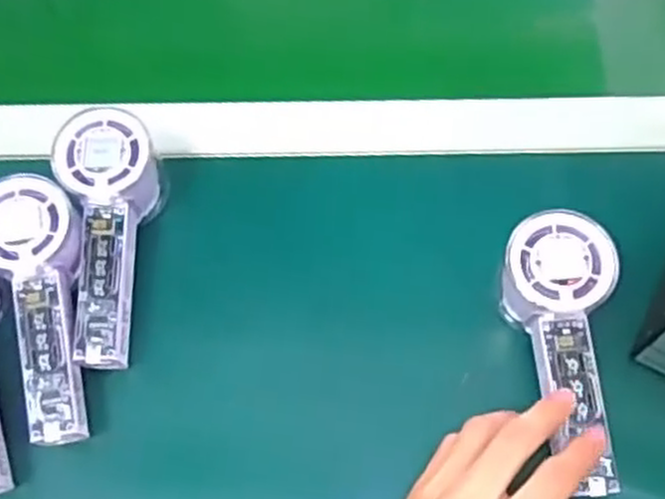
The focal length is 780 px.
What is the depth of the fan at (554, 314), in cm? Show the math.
Opposite edges: (579, 213), (577, 496)
True size ≈ 15.3 cm
Size in the image = √((579 - 577)² + (496 - 213)²) = 283 px
Distance = focal length · true size / size in the image = 780 · 15.3 / 283 = 42.2 cm
